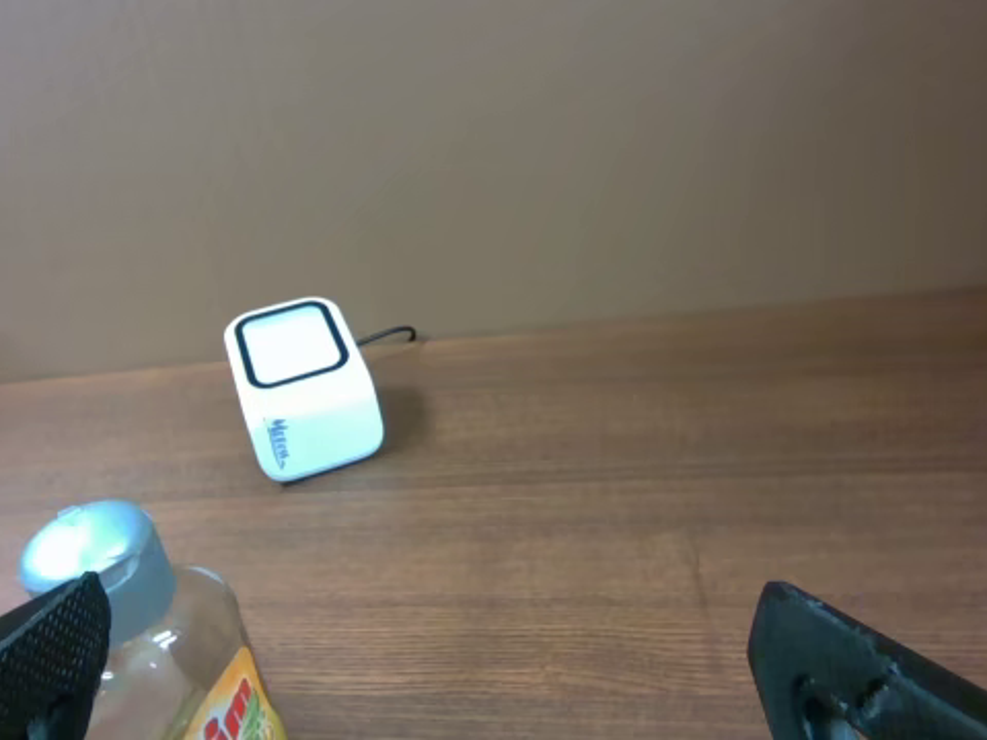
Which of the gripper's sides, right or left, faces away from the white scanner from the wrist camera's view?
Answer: Right.
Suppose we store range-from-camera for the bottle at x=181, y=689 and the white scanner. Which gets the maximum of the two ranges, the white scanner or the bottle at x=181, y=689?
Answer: The white scanner.
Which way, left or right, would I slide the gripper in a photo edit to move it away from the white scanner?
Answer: Right.
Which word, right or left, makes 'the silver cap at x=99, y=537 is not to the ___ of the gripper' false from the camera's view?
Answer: Left.
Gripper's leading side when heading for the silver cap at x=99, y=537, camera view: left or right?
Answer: Left.
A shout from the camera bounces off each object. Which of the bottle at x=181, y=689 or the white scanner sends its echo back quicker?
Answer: The bottle.
